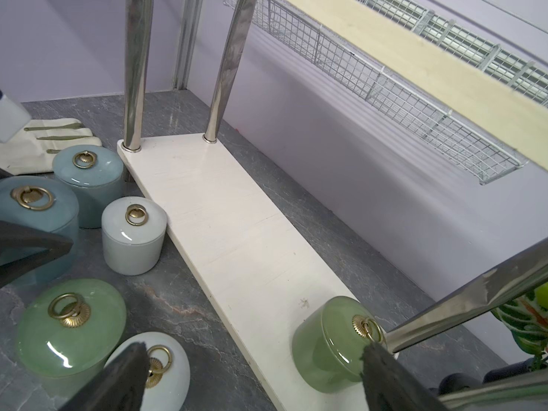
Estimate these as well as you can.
(1) how big is the white canister near (134, 220) lengthwise
(in inches) No need to be exact.
Solution: The estimated length of the white canister near (134, 220) is 4 inches.
(2) Depth-wise, which is further back, the green canister near (330, 339) or the blue-grey canister near (87, 166)?
Solution: Comparing the green canister near (330, 339) with the blue-grey canister near (87, 166), the object at greater depth is the blue-grey canister.
(3) How far is the white canister near (134, 220) from where the picture was taken, in inches? No need to be exact.
Solution: Seen from the camera, the white canister near (134, 220) lies at a depth of 12 inches.
